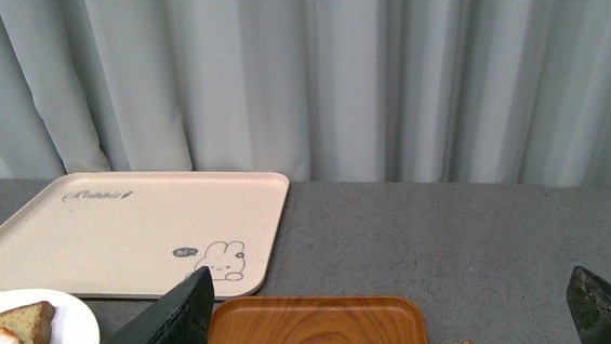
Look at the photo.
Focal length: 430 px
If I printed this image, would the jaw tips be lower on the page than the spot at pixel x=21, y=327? No.
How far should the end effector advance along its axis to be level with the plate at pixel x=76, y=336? Approx. 0.194 m.
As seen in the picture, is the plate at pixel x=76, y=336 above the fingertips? No.
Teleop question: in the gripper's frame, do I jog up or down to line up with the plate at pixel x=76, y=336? You'd move down.
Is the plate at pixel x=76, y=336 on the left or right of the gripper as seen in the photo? It's left for the plate at pixel x=76, y=336.
